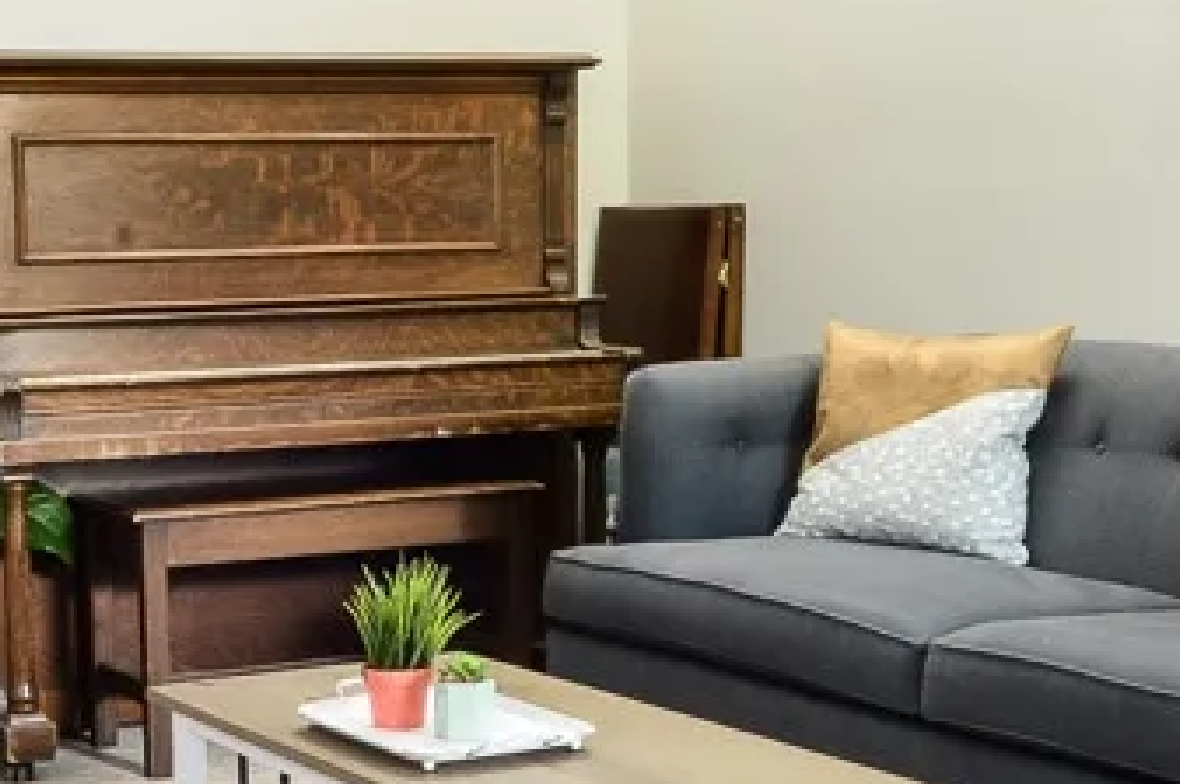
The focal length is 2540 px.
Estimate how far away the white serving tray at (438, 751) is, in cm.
321.1
